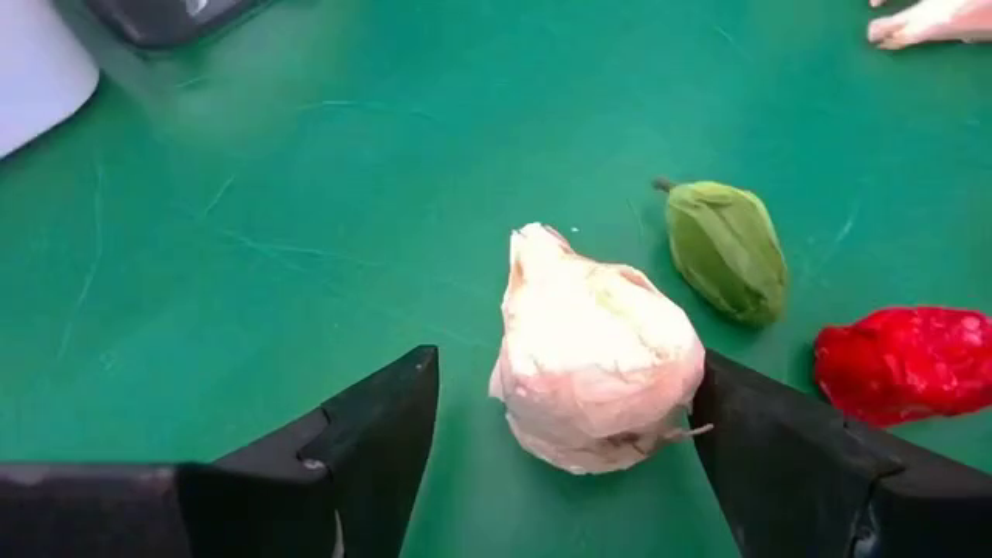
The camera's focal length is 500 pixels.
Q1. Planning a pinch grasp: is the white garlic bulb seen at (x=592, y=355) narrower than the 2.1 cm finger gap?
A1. nope

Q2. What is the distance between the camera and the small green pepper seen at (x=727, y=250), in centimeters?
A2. 11.8 cm

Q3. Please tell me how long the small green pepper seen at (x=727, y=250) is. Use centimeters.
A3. 3.6 cm

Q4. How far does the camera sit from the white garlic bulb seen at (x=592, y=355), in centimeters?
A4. 8.5 cm

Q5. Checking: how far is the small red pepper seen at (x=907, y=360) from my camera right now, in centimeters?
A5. 10.2 cm

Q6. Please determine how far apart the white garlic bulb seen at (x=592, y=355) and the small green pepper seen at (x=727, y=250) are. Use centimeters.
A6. 5.4 cm

